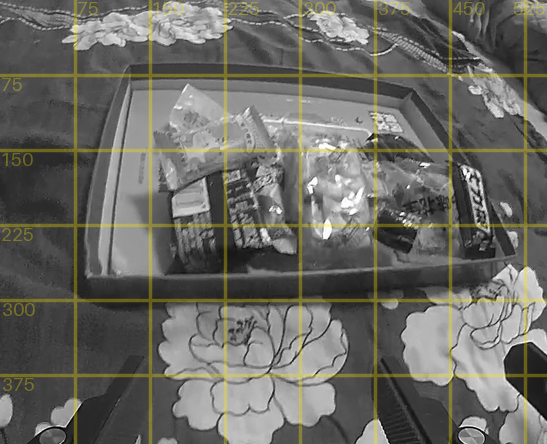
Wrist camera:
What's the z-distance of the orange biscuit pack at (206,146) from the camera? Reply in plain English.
It's 223 mm away.
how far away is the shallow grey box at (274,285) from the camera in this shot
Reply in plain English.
202 mm, roughly.
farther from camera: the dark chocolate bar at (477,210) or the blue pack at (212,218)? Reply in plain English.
The dark chocolate bar is deeper.
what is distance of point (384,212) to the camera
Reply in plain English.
The camera is 227 mm from point (384,212).
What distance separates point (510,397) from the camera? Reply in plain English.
Looks like 200 mm.
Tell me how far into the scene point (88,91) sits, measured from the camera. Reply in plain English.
Close to 301 mm.
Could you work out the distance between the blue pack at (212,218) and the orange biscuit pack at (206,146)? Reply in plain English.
It comes to 47 mm.
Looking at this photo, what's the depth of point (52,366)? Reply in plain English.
The camera is 158 mm from point (52,366).
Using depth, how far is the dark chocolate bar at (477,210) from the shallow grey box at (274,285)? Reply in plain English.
It's about 178 mm.
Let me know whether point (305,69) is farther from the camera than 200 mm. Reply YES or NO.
YES
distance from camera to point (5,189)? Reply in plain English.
I'd say 226 mm.
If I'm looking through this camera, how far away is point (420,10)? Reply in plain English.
Maybe 743 mm.
